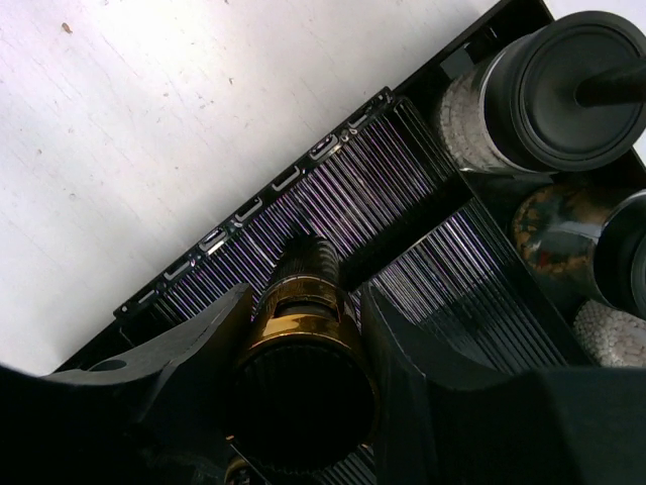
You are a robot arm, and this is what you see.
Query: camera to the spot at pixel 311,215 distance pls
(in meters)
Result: 0.269 meters
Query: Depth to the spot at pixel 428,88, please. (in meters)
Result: 0.247 meters
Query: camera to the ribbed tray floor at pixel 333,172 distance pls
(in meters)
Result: 0.263 meters
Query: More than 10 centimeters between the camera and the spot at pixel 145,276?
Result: yep
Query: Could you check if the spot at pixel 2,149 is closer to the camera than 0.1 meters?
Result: nope
